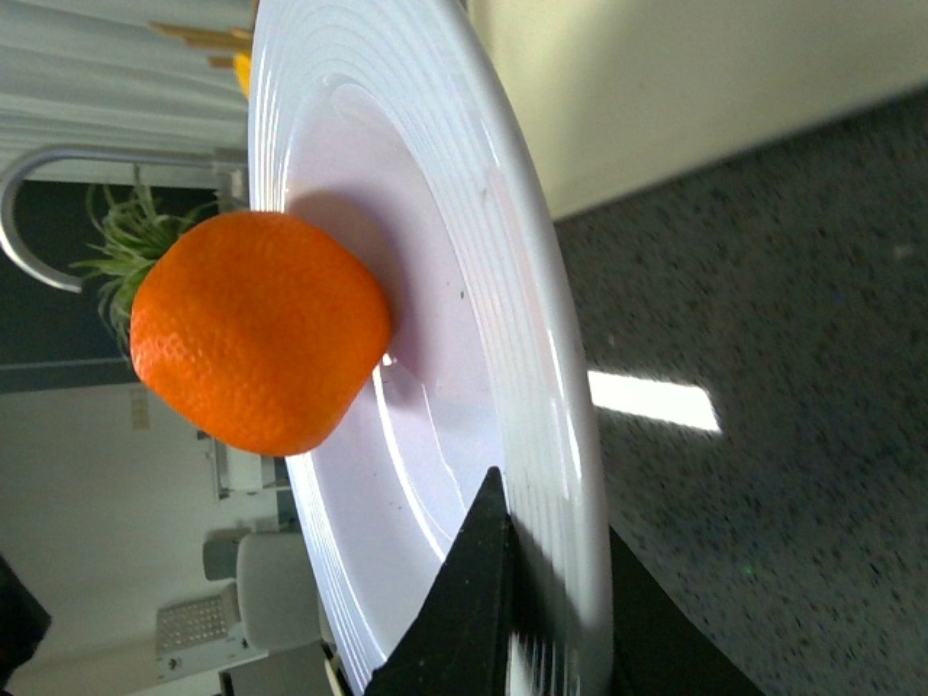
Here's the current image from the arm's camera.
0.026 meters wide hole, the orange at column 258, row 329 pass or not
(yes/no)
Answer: no
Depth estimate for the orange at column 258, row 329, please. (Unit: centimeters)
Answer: 14.8 centimeters
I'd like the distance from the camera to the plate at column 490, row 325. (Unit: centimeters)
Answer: 7.8 centimeters
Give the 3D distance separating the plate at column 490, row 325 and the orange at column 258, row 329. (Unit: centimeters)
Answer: 9.0 centimeters
